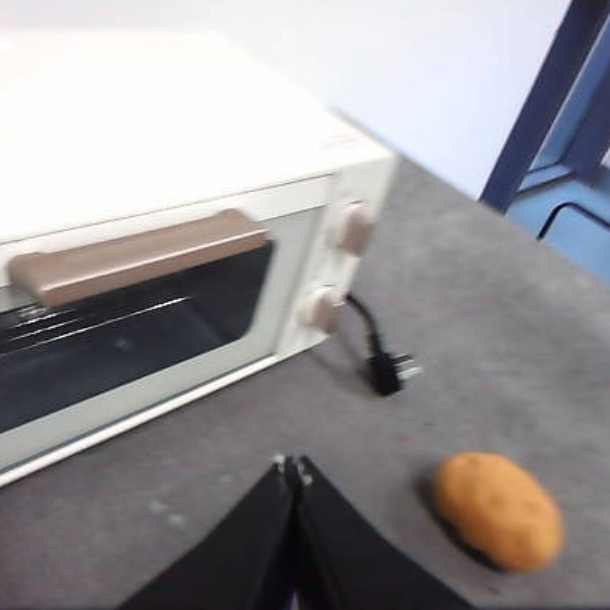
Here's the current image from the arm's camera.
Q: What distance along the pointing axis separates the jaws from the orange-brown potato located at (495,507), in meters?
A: 0.29 meters.
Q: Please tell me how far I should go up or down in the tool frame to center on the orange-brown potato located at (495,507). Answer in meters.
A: The gripper should go 0.19 meters down.
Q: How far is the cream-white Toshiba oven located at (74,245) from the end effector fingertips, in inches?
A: About 9 inches straight-line.
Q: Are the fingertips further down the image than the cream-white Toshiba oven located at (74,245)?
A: Yes.
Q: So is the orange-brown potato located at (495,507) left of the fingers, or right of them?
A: Right for the orange-brown potato located at (495,507).
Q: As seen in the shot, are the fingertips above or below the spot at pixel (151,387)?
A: The fingertips appear below the spot at pixel (151,387) in the shot.
